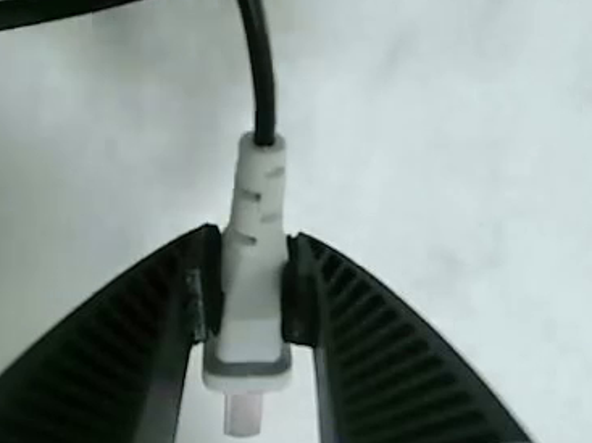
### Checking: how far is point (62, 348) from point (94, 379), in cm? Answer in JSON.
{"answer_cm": 0.8}

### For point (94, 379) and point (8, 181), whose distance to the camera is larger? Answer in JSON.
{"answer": "point (8, 181)"}

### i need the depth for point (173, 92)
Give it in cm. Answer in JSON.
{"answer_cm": 14.3}

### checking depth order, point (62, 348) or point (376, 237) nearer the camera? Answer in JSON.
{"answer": "point (62, 348)"}

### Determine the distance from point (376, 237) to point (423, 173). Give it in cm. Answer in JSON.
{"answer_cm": 1.9}

